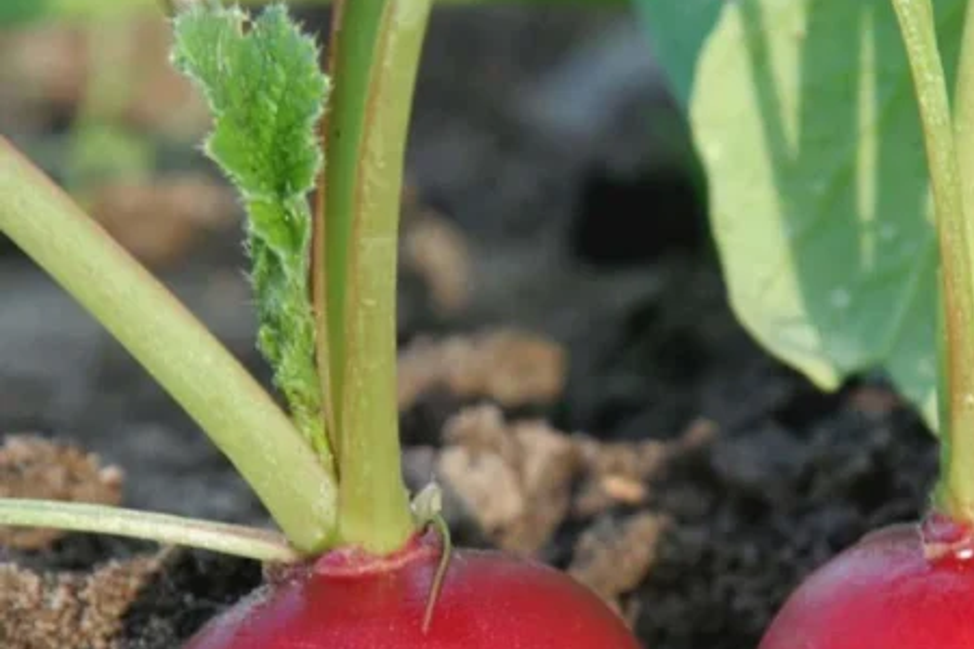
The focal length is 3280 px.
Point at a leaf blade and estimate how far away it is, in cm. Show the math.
Location: (269, 174)
Endpoints: (239, 9), (325, 464)
Size in the image = sqrt((325 - 239)^2 + (464 - 9)^2) = 463 px
Real size: about 2.7 cm
Depth = focal length * real size / size in the image = 3280 * 2.7 / 463 = 19.1 cm
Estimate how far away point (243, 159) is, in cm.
19.1
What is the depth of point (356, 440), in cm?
19.7
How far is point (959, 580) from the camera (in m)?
0.202
